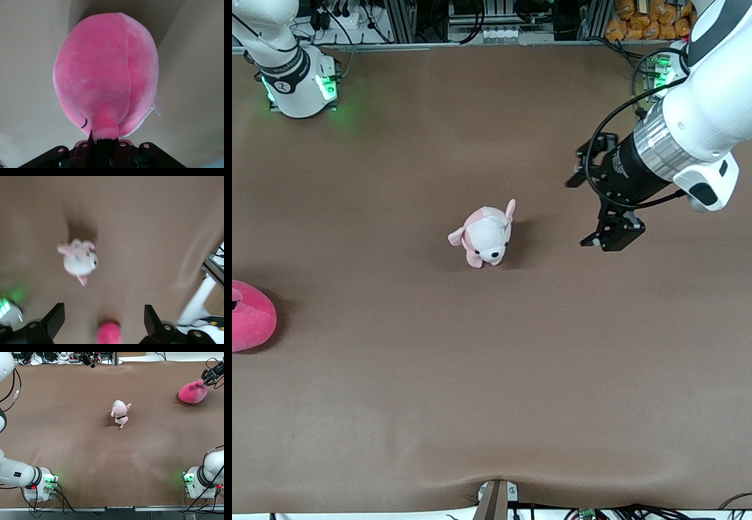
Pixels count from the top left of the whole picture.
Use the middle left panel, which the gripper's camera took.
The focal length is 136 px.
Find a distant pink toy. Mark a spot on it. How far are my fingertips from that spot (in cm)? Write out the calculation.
Where the fingertips would meet: pixel (104, 312), depth ~ 16.4 cm
Distant pink toy: pixel (109, 333), depth ~ 75.9 cm
Forward = object depth - fingertip depth = 75.9 - 16.4 = 59.5 cm
Right of the fingertips ~ -0.8 cm
Down from the fingertips ~ 34.4 cm
Distance = sqrt(forward**2 + right**2 + down**2) = sqrt(59.5**2 + (-0.8)**2 + 34.4**2) = 68.7 cm
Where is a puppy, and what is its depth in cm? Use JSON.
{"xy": [78, 260], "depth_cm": 45.8}
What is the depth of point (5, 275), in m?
0.698
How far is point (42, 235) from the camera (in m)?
0.556
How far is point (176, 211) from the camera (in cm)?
47.1
